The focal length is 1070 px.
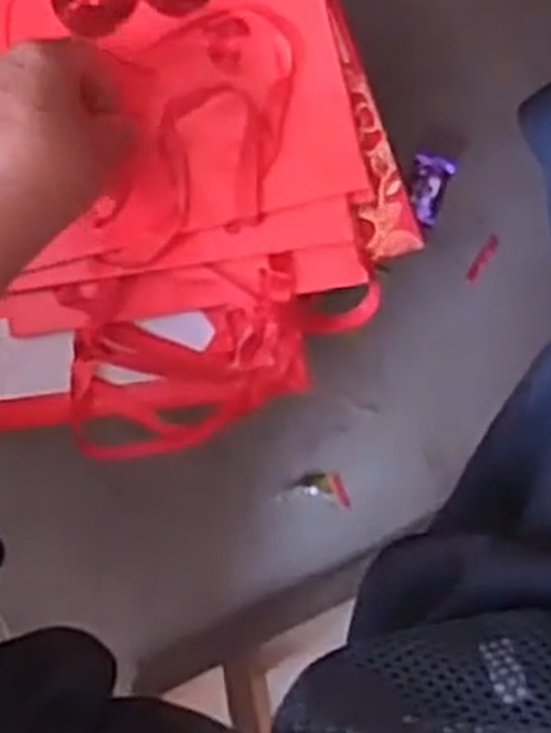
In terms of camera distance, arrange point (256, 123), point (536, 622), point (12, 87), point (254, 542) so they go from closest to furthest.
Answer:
point (536, 622), point (12, 87), point (256, 123), point (254, 542)

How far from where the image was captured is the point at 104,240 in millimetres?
540

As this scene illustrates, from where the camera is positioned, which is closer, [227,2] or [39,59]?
[39,59]

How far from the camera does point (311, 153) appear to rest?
0.527m

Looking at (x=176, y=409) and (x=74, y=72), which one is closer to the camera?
(x=74, y=72)

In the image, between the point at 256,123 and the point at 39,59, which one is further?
the point at 256,123

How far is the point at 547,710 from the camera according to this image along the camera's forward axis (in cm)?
30.9

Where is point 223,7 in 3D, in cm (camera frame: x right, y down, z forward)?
(-2.6, -17.8, 52.8)

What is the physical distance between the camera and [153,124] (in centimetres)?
53.7

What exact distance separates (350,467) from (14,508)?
0.802 feet

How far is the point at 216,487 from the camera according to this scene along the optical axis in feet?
2.552

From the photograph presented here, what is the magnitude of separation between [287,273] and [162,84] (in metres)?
0.113

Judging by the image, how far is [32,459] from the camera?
0.774 metres

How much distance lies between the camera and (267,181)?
53.0cm

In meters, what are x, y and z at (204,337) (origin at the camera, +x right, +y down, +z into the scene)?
(-0.036, -0.015, 0.557)

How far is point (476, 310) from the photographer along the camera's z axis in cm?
75.2

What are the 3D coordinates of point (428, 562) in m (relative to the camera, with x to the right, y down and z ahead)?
(0.057, 0.072, 0.394)

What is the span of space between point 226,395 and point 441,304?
9.80 inches

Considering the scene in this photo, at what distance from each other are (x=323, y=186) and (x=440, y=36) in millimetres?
248

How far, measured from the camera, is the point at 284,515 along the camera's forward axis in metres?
0.776

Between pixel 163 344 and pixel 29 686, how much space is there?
18.8cm

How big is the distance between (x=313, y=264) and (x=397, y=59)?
9.76 inches

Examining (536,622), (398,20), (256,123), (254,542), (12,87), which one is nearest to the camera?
(536,622)
